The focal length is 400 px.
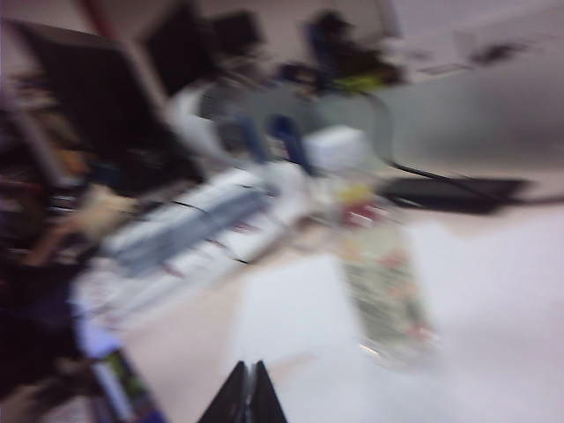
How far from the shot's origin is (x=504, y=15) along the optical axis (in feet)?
2.234

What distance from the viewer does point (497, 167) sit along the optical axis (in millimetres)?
665

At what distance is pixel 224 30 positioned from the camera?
3.852 metres

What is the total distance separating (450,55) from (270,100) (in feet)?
1.277

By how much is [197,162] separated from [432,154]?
0.824 m

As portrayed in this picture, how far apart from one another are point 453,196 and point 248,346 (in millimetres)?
362

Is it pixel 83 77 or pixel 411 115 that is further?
pixel 83 77

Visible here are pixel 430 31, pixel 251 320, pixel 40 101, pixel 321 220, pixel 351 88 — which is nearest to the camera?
pixel 251 320

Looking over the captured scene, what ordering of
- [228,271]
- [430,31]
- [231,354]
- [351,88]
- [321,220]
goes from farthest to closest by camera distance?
[351,88], [430,31], [321,220], [228,271], [231,354]

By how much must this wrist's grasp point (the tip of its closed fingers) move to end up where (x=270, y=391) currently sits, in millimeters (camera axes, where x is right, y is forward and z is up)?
(6, -11, -1)

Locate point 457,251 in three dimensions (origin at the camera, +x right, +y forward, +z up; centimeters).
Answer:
(20.5, 48.3, -5.0)

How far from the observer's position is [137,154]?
1.394 m

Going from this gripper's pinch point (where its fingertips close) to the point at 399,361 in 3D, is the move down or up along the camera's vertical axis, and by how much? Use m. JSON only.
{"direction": "down", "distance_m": 0.098}

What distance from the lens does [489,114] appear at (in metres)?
0.628

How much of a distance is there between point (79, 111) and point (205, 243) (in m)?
0.575

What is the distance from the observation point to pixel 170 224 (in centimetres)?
74.3

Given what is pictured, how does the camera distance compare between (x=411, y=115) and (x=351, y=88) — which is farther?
(x=351, y=88)

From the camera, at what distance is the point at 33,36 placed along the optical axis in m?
0.941

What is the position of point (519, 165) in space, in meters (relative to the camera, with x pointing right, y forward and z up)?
(0.366, 0.634, 0.071)

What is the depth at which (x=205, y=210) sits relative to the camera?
0.753 meters

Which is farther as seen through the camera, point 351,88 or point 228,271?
point 351,88

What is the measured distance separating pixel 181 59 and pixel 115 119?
0.557 meters

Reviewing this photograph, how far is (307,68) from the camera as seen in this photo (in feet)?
14.415

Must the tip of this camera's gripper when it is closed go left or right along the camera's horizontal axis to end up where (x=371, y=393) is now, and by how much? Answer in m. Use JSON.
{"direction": "right", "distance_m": 0.080}

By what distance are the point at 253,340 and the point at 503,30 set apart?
0.660 meters

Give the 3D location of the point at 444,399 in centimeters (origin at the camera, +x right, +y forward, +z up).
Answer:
(12.0, 30.7, -14.4)

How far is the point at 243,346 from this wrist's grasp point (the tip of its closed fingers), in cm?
38.7
